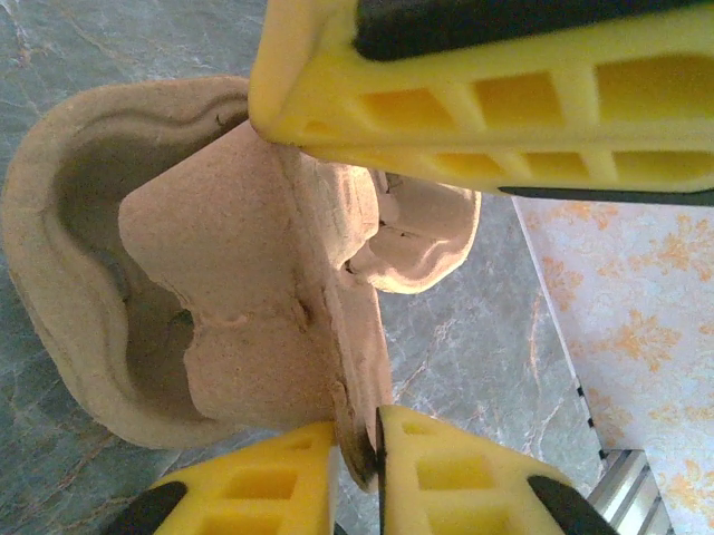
Of the two, the point at (489, 291) and the pulp cup carrier seen at (212, 279), which is closest to the camera?
Answer: The pulp cup carrier seen at (212, 279)
Estimate the real-world distance between the pulp cup carrier seen at (212, 279) and the point at (614, 281). (Unit: mm) No need to be exact.
Answer: 440 millimetres
What distance is the point at (493, 388) from the camera at? (Unit: mm) No need to be exact.
Answer: 295 millimetres
Of the point at (349, 504) and the point at (614, 281), which one is farther from the camera?
Answer: The point at (614, 281)
